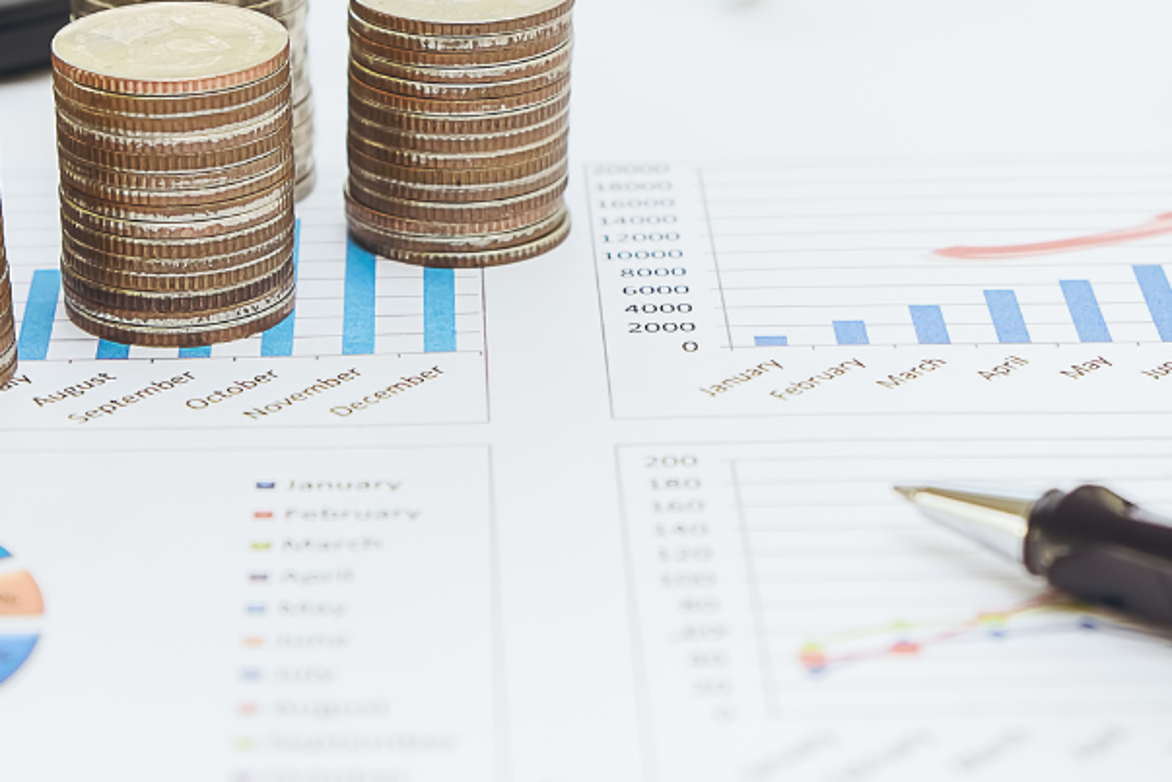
Q: How far from the camera would you say the stack of coins at (175, 172) is? Report lengths in cm.
A: 31.3 centimetres
Q: teleop here, will the stack of coins at (175, 172) fit between the pads at 4 centimetres open? Return a boolean.
A: true
Q: how long the stack of coins at (175, 172) in real life
Report lengths in cm.
A: 3.3 centimetres
